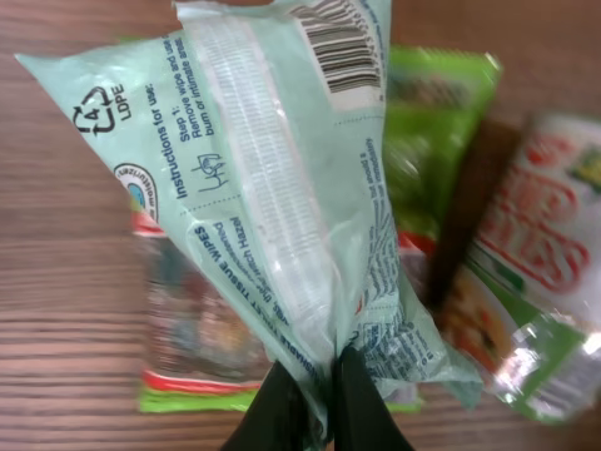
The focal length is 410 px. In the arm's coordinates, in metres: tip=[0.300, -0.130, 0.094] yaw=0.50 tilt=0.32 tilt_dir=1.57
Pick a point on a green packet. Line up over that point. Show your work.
Green packet: pixel (441, 80)
Spot straight below the gripper: (316, 370)
Error right in the picture ≈ 0.058 m
Error up in the picture ≈ 0.079 m
Picture right, in the arm's axes = (cos(yaw), sin(yaw)) = (cos(0.50), sin(0.50)) = (0.878, 0.479)
Picture up, in the arm's axes = (-sin(yaw), cos(yaw)) = (-0.479, 0.878)
Move = error right · picture right + error up · picture up = 0.058 · (0.878, 0.479) + 0.079 · (-0.479, 0.878) = (0.013, 0.097) m
Target = tip + move = (0.300, -0.130) + (0.013, 0.097) = (0.313, -0.033) m
Length of the move = √(0.013² + 0.097²) = 0.098 m
Already lined up (within 0.02 m)? 0.098 ≥ 0.02, so no
